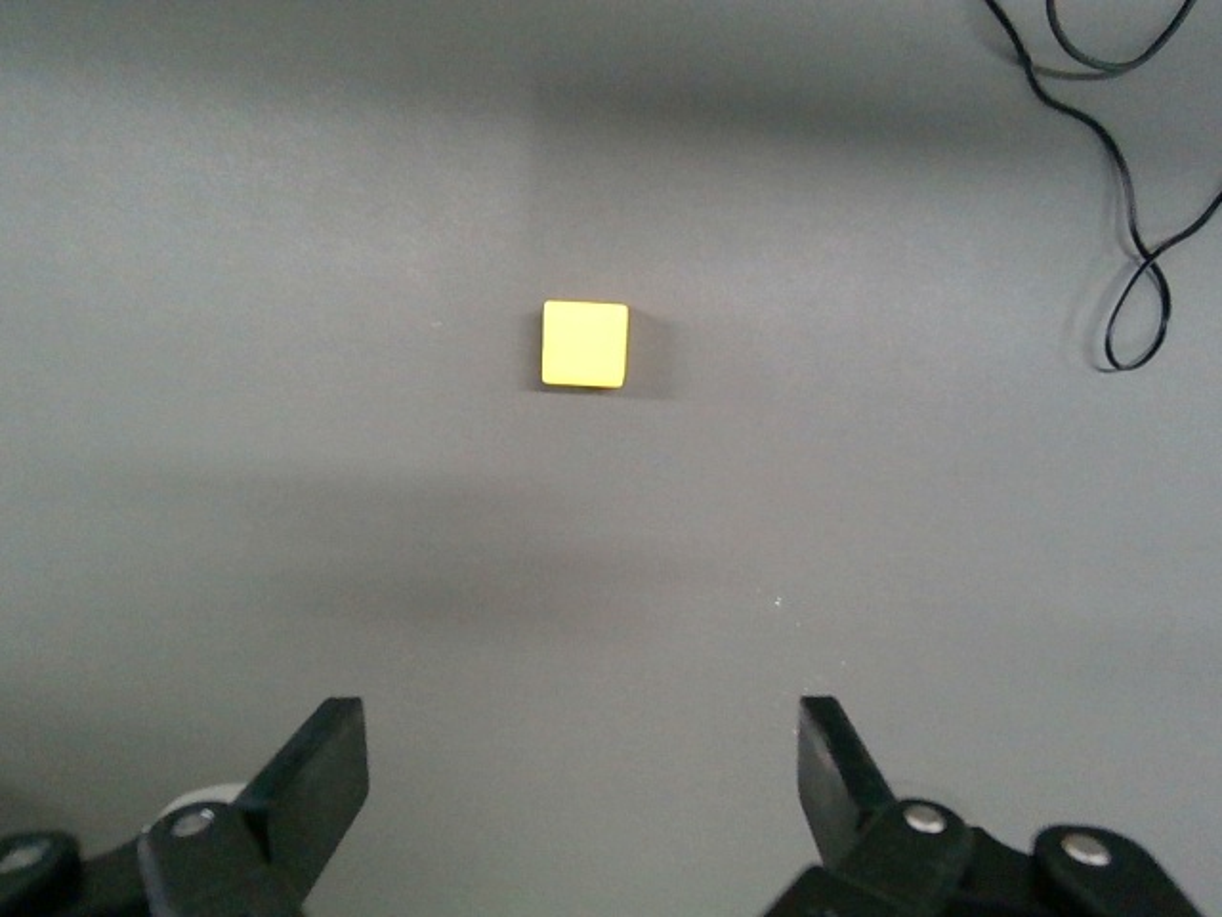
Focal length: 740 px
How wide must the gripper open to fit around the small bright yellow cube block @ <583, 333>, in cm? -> 5 cm
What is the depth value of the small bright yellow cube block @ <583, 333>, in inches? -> 18 in
